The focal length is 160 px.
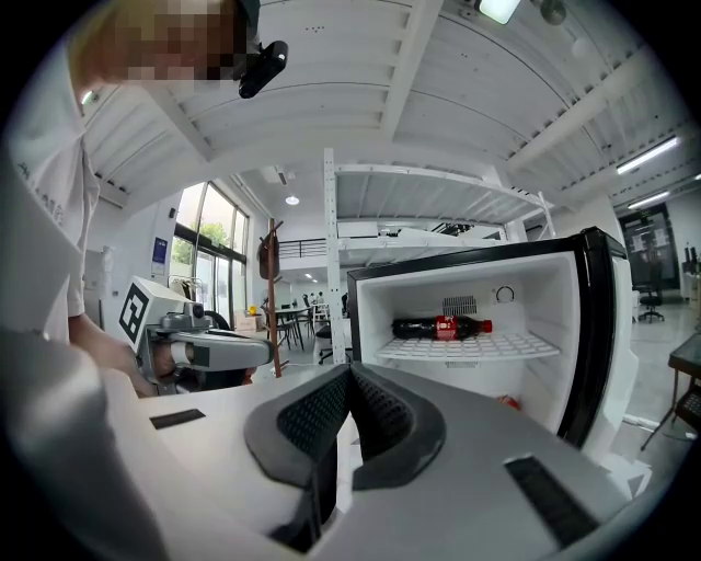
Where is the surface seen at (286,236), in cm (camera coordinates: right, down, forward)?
(-250.5, -172.3, 602.3)

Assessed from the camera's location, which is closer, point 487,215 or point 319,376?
point 319,376

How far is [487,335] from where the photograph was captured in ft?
1.05

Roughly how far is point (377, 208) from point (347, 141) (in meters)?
0.86

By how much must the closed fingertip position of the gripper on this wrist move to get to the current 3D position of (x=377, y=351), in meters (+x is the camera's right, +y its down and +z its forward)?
(0.064, 0.101, 0.238)

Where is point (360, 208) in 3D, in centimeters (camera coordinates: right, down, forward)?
(7.0, -53.3, 116.6)

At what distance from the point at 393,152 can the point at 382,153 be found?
0.12 m

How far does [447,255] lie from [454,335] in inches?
7.99

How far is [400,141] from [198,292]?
4.85 m

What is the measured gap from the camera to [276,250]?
3.123 ft

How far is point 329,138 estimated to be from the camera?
4.299 ft

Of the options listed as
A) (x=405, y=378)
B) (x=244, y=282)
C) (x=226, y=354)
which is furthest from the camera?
(x=244, y=282)

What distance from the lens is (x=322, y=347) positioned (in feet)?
8.23

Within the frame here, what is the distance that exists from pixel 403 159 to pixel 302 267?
16.794 feet

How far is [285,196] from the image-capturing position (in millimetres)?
5139

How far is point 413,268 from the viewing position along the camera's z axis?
26.3 cm

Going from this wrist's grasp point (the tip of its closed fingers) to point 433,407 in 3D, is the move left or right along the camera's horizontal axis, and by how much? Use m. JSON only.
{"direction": "right", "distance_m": 0.041}

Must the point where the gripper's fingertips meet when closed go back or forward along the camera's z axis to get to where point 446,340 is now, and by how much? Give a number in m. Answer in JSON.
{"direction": "forward", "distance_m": 0.233}

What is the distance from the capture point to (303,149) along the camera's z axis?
1320 millimetres

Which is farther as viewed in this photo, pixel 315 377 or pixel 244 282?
pixel 244 282

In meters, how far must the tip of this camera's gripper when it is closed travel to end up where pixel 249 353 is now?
0.09

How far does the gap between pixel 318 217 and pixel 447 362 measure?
632.3 cm

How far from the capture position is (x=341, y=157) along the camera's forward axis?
137.9cm

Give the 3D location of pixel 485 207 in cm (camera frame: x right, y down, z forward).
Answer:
(113.3, -61.8, 110.5)

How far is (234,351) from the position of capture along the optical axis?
0.12m

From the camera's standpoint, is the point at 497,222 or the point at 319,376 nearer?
the point at 319,376

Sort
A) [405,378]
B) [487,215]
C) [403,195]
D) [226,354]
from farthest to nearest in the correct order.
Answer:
[487,215], [403,195], [226,354], [405,378]
